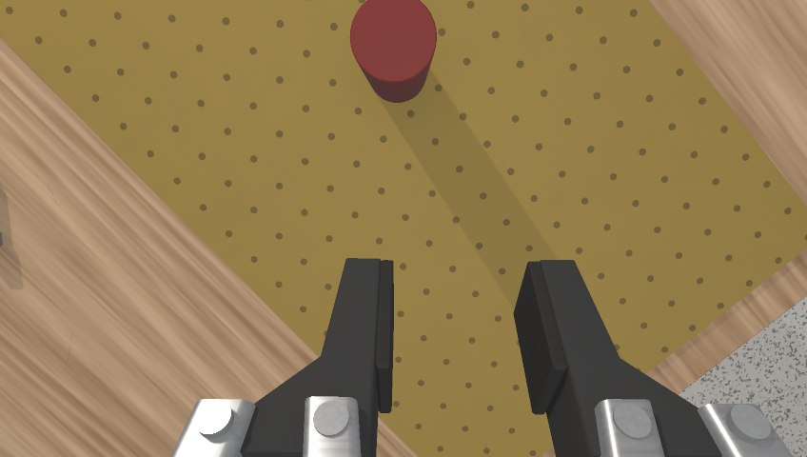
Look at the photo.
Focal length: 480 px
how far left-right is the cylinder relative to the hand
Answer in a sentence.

Measured sideways from the fingers, the position of the cylinder is 1.4 cm left.

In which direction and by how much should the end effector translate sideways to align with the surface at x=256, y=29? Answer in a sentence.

For the fingers to line up with the surface at x=256, y=29, the hand should shift 8.6 cm left.

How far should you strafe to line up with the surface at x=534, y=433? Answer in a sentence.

The sideways correction needed to align the end effector with the surface at x=534, y=433 is 6.7 cm right.

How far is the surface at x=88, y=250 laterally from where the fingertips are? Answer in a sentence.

The lateral offset of the surface at x=88, y=250 from the gripper fingertips is 18.7 cm left.

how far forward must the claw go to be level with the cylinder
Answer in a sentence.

The axial distance from the jaws to the cylinder is 10.7 cm.

